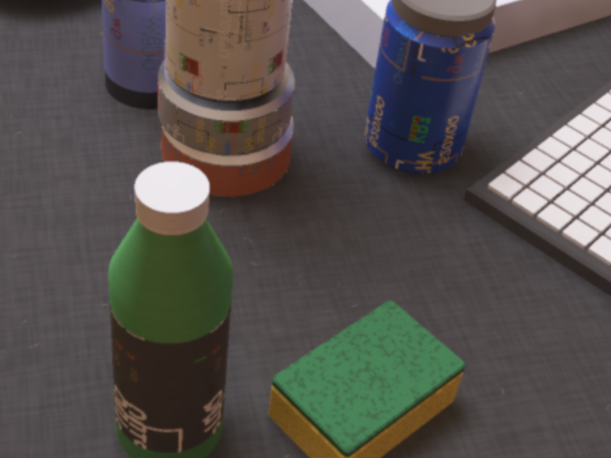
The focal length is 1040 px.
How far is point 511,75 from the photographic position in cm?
79.0

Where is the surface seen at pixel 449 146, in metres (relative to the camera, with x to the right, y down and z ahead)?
(0.094, -0.054, 0.681)

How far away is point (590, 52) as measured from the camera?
0.82m

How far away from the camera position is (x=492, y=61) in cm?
80.0

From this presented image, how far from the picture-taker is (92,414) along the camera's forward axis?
1.772 feet

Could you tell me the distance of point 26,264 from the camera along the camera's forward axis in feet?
2.00

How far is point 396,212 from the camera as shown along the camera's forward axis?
2.198 feet

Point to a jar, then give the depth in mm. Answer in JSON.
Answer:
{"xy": [430, 67], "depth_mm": 630}

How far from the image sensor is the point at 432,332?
0.60m

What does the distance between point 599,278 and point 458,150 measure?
0.13 meters

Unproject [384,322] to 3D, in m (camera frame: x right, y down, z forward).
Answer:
(0.042, 0.050, 0.559)

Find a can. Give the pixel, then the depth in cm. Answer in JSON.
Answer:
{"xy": [227, 11], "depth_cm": 57.0}

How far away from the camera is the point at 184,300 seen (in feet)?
1.44

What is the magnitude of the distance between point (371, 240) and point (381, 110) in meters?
0.09

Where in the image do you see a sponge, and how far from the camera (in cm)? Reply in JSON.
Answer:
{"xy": [364, 390], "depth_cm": 52.7}
